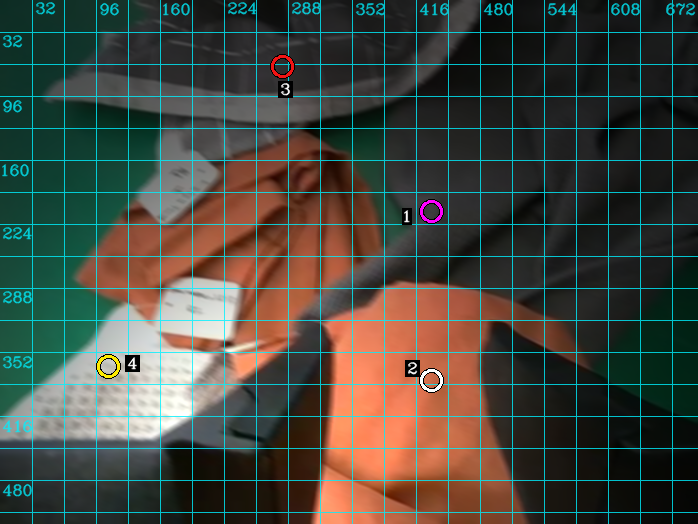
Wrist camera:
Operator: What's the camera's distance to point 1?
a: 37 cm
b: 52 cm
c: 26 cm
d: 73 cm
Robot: c
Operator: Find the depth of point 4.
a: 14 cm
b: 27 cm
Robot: b
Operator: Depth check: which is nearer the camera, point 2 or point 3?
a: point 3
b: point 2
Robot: b
